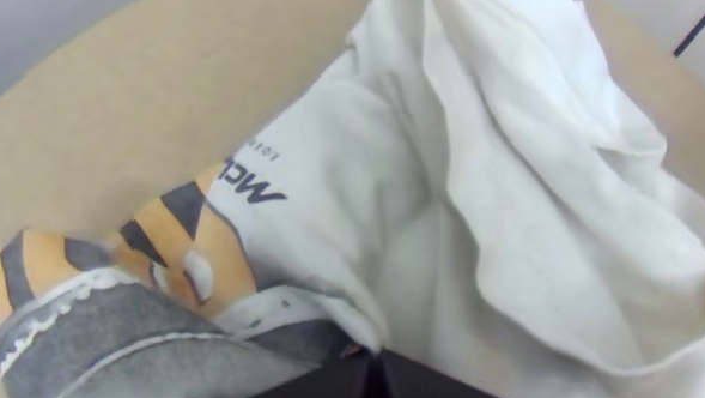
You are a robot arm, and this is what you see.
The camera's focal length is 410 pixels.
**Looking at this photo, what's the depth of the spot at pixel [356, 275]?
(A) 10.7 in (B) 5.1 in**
B

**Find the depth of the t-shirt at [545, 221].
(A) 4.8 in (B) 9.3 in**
A

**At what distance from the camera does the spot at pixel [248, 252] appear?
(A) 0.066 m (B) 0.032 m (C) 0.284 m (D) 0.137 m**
D

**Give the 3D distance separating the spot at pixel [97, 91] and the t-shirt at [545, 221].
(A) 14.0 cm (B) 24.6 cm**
B

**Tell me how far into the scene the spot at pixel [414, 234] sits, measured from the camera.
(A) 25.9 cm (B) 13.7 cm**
B

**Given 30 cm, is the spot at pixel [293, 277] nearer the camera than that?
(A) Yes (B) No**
A

